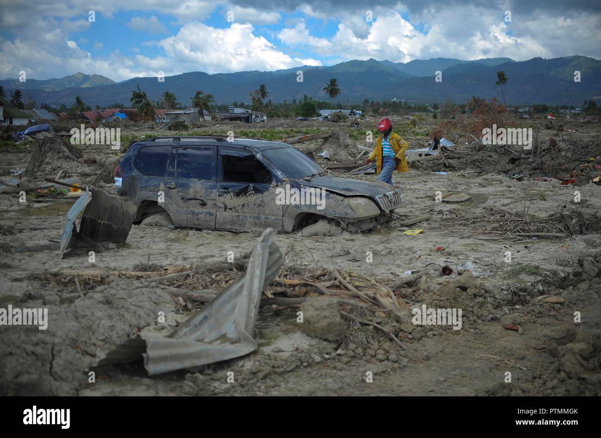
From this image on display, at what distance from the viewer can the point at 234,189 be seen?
8.14 meters

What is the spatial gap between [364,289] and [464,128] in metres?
21.5

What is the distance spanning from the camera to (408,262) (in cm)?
691

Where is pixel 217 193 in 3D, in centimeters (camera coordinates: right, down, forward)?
(-145, -46, 823)

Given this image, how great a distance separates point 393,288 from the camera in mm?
5691

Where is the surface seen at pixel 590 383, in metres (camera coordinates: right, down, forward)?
(2.33, 1.32, 3.77)

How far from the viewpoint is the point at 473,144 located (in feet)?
71.7

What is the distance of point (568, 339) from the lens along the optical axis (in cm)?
450

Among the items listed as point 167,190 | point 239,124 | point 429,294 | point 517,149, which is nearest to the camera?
point 429,294

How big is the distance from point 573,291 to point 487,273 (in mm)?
1032

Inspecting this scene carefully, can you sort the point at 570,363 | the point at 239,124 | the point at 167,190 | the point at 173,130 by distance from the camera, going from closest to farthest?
the point at 570,363 → the point at 167,190 → the point at 173,130 → the point at 239,124

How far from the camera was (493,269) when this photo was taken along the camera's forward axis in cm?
660

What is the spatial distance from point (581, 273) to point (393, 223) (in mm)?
3425

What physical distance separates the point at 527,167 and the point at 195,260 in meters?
14.7

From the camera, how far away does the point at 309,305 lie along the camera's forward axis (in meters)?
4.71

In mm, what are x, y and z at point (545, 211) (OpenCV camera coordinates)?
(5508, -166, 10508)

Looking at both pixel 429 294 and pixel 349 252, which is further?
pixel 349 252

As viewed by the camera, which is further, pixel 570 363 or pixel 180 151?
pixel 180 151

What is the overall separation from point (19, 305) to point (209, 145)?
4570 mm

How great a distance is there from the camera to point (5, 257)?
21.3 feet

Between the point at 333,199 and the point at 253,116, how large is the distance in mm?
64333

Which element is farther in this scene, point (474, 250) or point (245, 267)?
point (474, 250)
